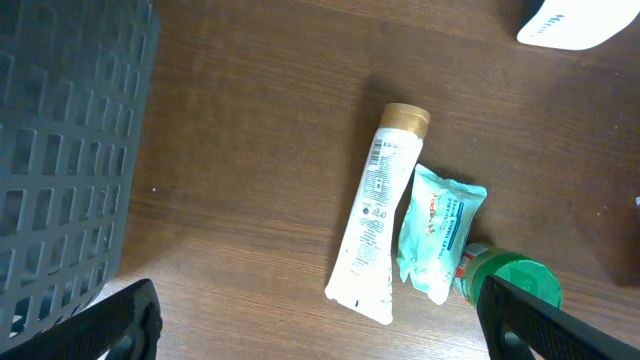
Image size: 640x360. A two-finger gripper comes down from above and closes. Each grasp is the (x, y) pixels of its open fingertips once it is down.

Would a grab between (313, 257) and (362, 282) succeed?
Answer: No

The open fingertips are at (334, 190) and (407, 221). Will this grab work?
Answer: Yes

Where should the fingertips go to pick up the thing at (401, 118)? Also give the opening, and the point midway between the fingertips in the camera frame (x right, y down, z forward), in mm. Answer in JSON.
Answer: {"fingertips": [[343, 199], [397, 215]], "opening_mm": 59, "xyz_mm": [52, 27, 340]}

